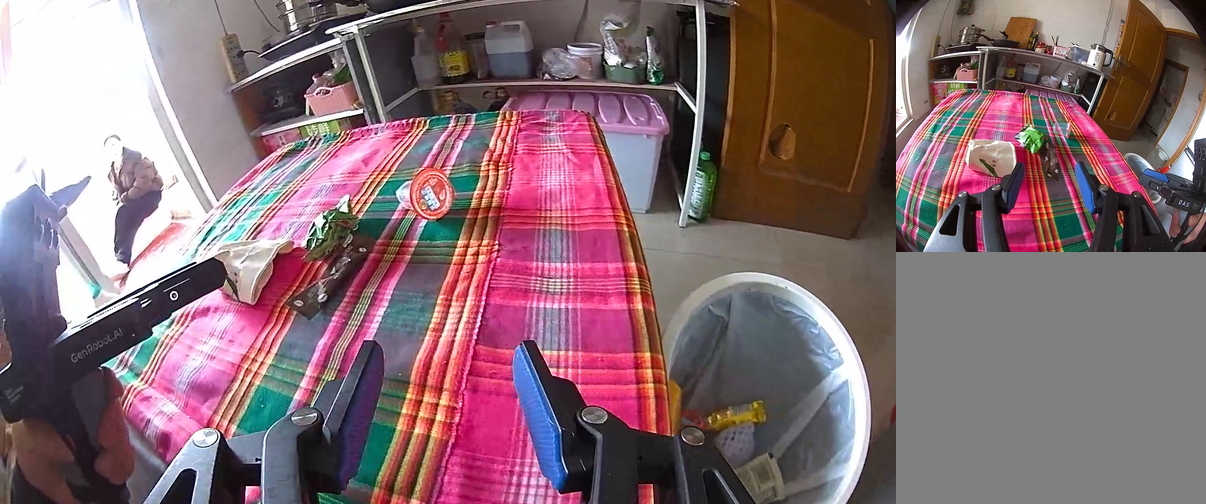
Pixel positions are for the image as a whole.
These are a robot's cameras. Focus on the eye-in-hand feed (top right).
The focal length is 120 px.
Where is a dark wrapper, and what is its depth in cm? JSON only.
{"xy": [1051, 160], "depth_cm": 22.2}
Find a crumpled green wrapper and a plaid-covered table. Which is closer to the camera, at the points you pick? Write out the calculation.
Crumpled green wrapper: pixel (1031, 139), depth ~ 23.4 cm
Plaid-covered table: pixel (992, 120), depth ~ 28.6 cm
Comparison: 23.4 < 28.6
Closer: crumpled green wrapper
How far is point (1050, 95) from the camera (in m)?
1.165
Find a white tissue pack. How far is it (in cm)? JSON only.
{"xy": [992, 157], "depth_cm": 16.8}
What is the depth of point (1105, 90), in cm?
103.6
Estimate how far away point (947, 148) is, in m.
0.171
